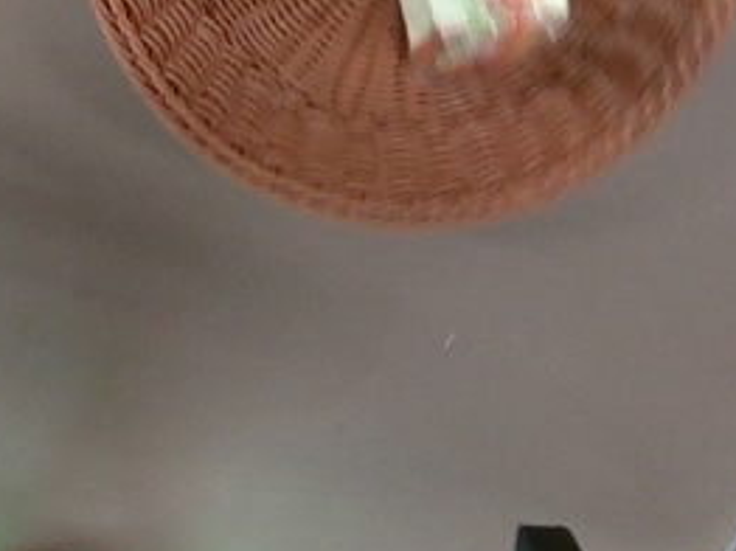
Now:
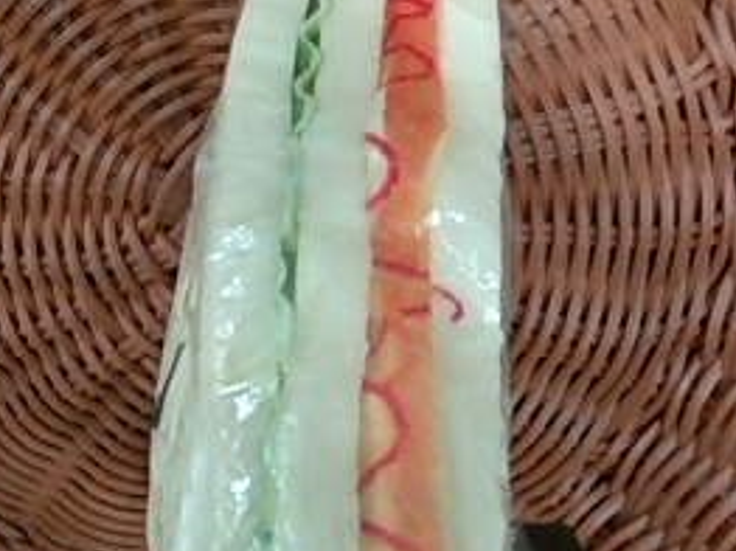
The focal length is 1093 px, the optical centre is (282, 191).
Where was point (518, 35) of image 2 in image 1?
out of view
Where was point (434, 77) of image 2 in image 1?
out of view
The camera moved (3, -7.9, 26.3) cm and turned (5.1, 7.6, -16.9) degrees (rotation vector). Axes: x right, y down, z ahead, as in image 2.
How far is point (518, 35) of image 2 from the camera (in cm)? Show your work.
Same point in image 1: out of view, so can't triangulate
Estimated depth: about 23.5 cm
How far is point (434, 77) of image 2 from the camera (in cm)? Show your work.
Same point in image 1: out of view, so can't triangulate
Estimated depth: about 18.7 cm
